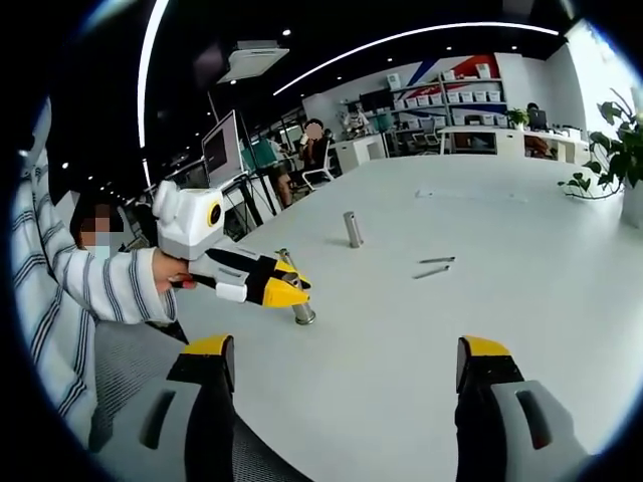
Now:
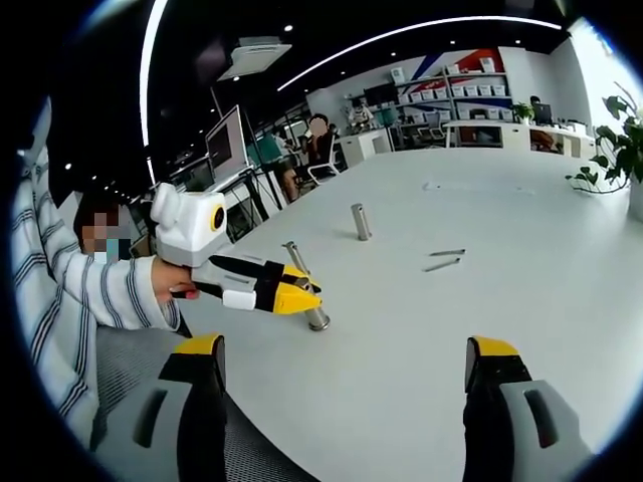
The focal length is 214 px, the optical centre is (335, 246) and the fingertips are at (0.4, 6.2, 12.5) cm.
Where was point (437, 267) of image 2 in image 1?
[426, 274]
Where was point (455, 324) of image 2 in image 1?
[445, 329]
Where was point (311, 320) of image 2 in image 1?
[298, 315]
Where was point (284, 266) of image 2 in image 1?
[277, 262]
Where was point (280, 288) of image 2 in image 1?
[270, 283]
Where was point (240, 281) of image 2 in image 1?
[233, 275]
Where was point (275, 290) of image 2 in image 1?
[265, 285]
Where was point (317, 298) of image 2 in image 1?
[305, 294]
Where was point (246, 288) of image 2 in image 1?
[238, 282]
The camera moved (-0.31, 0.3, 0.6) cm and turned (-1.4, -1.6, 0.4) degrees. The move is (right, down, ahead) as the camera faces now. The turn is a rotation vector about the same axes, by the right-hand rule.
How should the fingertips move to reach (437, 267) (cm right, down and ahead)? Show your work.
Same point in image 1: (426, 274)
Lens distortion: small
Without the rotation = (426, 274) rotated by (1.4, 1.6, -0.4) degrees = (433, 268)
Shift in x = 433 − 437 = -4 px, too small to triangulate
Depth ≈ 26.2 cm
Right of the camera ≈ 13.6 cm
Down from the camera ≈ 2.9 cm
Offset = (right, down, depth) − fingertips = (13.6, 2.9, 26.2) − (0.4, 6.2, 12.5) = (13.2, -3.3, 13.7) cm
Would the fingertips close on that exact spot? no
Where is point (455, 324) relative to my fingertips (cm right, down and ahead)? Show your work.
Same point in image 1: (445, 329)
Lens distortion: too large to triangulate
Depth ≈ 18.3 cm
Right of the camera ≈ 12.3 cm
Down from the camera ≈ 8.1 cm
Offset = (right, down, depth) − fingertips = (12.3, 8.1, 18.3) − (0.4, 6.2, 12.5) = (11.9, 1.9, 5.8) cm
Would the fingertips close on that exact spot? no
